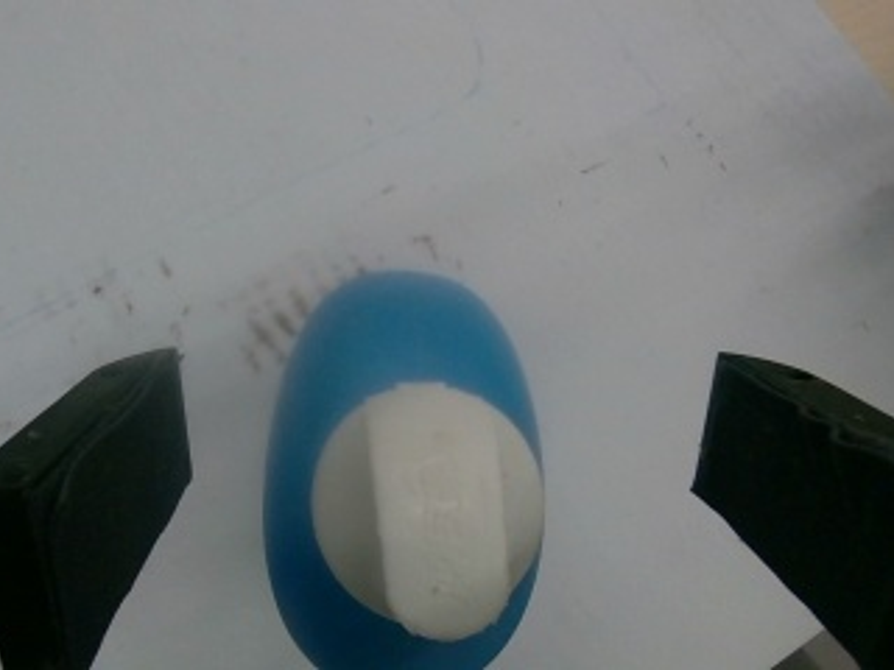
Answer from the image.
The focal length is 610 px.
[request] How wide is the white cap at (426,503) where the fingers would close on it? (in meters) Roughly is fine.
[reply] 0.03
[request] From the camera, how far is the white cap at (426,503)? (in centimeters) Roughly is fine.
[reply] 8
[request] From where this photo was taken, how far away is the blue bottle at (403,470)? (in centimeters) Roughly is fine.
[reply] 8
